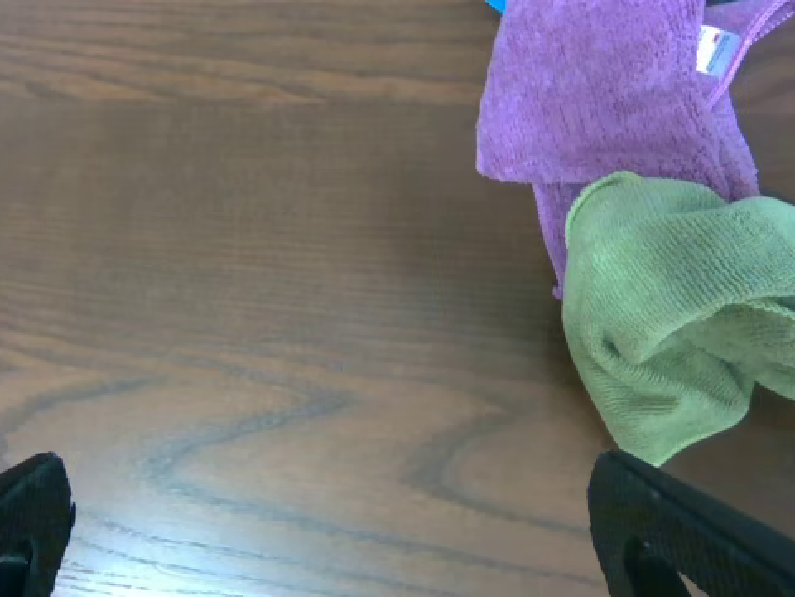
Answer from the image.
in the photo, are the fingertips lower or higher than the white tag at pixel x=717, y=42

In the photo, the fingertips appear lower than the white tag at pixel x=717, y=42.

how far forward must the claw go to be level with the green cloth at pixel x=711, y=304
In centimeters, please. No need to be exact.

Estimated 10 cm.

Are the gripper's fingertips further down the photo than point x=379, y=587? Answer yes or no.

No.

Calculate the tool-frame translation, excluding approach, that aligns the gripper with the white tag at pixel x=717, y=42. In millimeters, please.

Move 200 mm right and 76 mm up.

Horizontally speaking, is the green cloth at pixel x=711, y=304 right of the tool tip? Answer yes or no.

yes

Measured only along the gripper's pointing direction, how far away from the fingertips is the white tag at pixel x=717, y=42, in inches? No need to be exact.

9 in along the approach axis.

